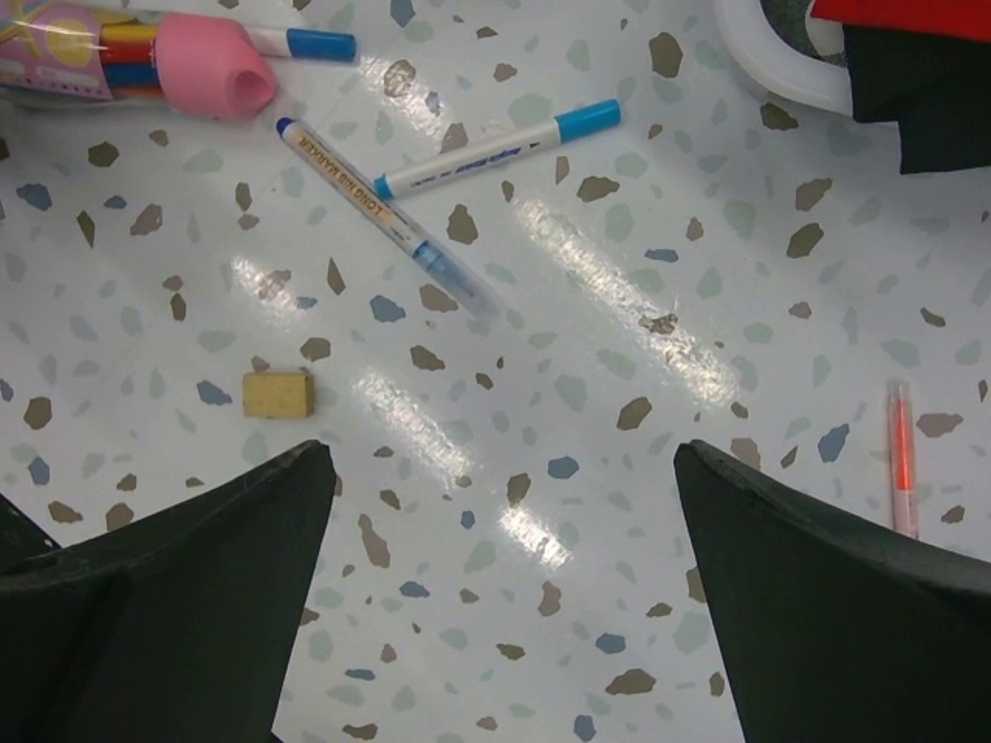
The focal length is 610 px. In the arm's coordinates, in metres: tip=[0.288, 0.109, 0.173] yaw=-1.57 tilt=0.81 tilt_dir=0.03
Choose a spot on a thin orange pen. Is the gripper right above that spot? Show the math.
Thin orange pen: at (900, 465)
Going straight down, the gripper lands at: (514, 393)
Offset right in the image ≈ 0.194 m
Offset up in the image ≈ -0.035 m
Image right, in the arm's axes = (cos(yaw), sin(yaw)) = (cos(-1.57), sin(-1.57)) = (0.001, -1.000)
Image up, in the arm's axes = (-sin(yaw), cos(yaw)) = (1.000, 0.001)
Move = offset right × image right + offset up × image up = 0.194 × (0.001, -1.000) + (-0.035) × (1.000, 0.001) = (-0.035, -0.194) m
Goal = tip + move = (0.288, 0.109) + (-0.035, -0.194) = (0.253, -0.085) m
Distance to move = √((-0.035)² + (-0.194)²) = 0.197 m
Lined up (within 0.02 m)? 0.197 ≥ 0.02, so no
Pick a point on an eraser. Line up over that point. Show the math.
Eraser: at (279, 393)
Going straight down, the gripper lands at: (514, 393)
Offset right in the image ≈ -0.118 m
Offset up in the image ≈ 0.000 m
Image right, in the arm's axes = (cos(yaw), sin(yaw)) = (cos(-1.57), sin(-1.57)) = (0.001, -1.000)
Image up, in the arm's axes = (-sin(yaw), cos(yaw)) = (1.000, 0.001)
Move = offset right × image right + offset up × image up = -0.118 × (0.001, -1.000) + 0.000 × (1.000, 0.001) = (0.000, 0.118) m
Goal = tip + move = (0.288, 0.109) + (0.000, 0.118) = (0.288, 0.227) m
Distance to move = √(0.000² + 0.118²) = 0.118 m
Lined up before moving (within 0.02 m)? 0.118 ≥ 0.02, so no
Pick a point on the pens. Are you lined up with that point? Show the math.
Pens: at (389, 208)
Going straight down, the gripper lands at: (514, 393)
Offset right in the image ≈ -0.062 m
Offset up in the image ≈ 0.092 m
Image right, in the arm's axes = (cos(yaw), sin(yaw)) = (cos(-1.57), sin(-1.57)) = (0.001, -1.000)
Image up, in the arm's axes = (-sin(yaw), cos(yaw)) = (1.000, 0.001)
Move = offset right × image right + offset up × image up = -0.062 × (0.001, -1.000) + 0.092 × (1.000, 0.001) = (0.092, 0.062) m
Goal = tip + move = (0.288, 0.109) + (0.092, 0.062) = (0.380, 0.171) m
Distance to move = √(0.092² + 0.062²) = 0.111 m
Lined up (within 0.02 m)? 0.111 ≥ 0.02, so no
